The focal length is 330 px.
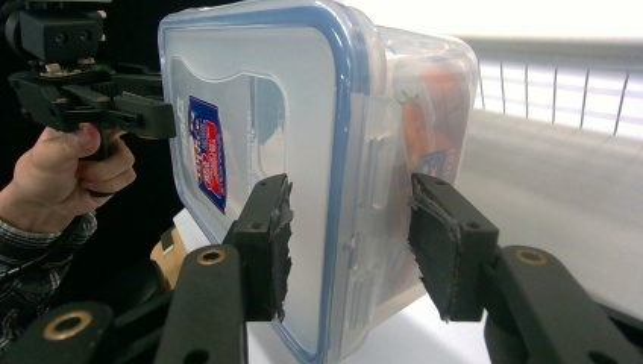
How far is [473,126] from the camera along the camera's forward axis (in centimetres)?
37.7

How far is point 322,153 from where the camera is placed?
0.093 m

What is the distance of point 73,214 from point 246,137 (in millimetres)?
242

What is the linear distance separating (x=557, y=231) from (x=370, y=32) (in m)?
0.263

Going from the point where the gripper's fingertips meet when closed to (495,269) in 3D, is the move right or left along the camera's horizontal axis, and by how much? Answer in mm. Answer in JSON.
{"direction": "right", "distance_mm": 28}

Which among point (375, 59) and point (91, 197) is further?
point (91, 197)

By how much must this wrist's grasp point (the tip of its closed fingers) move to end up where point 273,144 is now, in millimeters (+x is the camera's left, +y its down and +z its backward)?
(27, -21, -17)

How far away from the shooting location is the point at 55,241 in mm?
309

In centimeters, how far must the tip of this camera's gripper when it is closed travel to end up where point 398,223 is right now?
1.9

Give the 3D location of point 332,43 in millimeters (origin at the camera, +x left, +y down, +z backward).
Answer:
(-3, -35, -83)

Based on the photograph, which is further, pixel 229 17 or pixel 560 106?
pixel 560 106

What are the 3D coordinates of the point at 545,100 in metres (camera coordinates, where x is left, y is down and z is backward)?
(-0.243, -0.088, -0.355)

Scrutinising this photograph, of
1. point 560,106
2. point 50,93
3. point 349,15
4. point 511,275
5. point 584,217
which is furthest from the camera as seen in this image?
point 560,106

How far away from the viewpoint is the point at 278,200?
84 mm

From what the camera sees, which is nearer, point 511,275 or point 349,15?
point 511,275

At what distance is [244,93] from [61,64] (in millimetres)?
185

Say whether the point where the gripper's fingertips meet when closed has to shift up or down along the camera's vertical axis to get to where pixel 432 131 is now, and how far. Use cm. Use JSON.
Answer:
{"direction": "up", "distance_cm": 2.3}

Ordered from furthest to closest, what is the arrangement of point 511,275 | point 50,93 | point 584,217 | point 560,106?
point 560,106 > point 584,217 > point 50,93 > point 511,275

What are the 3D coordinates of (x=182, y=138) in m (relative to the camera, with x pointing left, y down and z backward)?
(0.101, -0.031, -0.240)

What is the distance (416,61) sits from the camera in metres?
0.095

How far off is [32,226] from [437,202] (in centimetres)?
35.0

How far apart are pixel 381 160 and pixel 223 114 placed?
0.386 ft

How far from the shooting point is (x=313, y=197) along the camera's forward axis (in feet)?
0.323

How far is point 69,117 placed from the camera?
20.6 centimetres

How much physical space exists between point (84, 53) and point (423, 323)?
347mm

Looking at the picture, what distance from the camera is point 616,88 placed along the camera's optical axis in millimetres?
321

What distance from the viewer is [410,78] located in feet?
0.305
